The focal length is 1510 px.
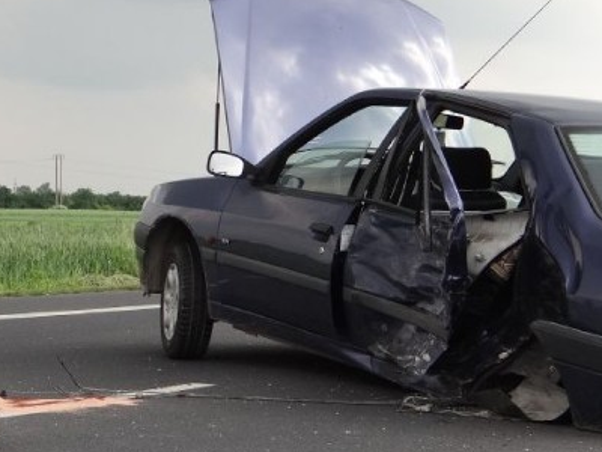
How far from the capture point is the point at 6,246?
65.6 feet

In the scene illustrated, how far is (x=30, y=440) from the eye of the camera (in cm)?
646

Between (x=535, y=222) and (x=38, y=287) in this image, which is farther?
(x=38, y=287)

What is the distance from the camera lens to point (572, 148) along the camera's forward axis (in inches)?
276

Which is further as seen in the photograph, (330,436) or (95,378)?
(95,378)

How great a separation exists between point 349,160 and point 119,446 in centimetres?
249

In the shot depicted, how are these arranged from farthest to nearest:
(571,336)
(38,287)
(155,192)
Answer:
(38,287), (155,192), (571,336)

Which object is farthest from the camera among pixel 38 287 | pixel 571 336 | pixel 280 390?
pixel 38 287

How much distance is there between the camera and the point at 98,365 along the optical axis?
9.24 meters

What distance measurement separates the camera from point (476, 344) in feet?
23.2

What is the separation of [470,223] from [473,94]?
0.71 m

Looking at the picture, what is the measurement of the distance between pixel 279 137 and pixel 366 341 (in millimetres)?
3593

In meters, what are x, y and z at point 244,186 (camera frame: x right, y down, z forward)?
(-0.33, -0.23, 8.83)

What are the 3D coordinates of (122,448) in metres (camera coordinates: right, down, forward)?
(-0.74, 0.92, 6.28)

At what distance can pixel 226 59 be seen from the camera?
11107 mm

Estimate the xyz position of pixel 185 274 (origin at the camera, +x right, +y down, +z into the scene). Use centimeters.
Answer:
(-70, 30, 920)

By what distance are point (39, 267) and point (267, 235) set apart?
1089 cm

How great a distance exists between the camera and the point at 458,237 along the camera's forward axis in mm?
6858

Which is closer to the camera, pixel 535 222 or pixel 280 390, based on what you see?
pixel 535 222

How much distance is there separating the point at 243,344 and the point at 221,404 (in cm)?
273

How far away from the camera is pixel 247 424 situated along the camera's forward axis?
22.8 feet

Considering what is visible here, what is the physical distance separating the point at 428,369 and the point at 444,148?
1199 mm

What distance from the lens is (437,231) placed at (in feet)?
22.9
